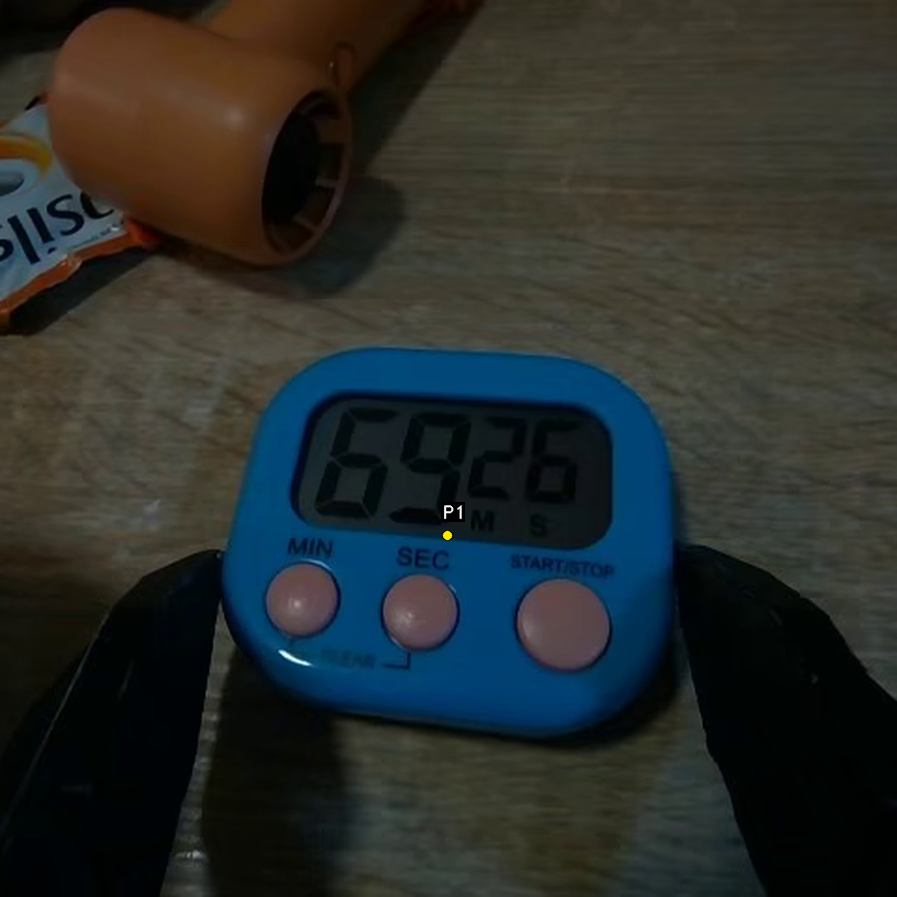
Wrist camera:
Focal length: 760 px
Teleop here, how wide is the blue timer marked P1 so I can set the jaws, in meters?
0.064
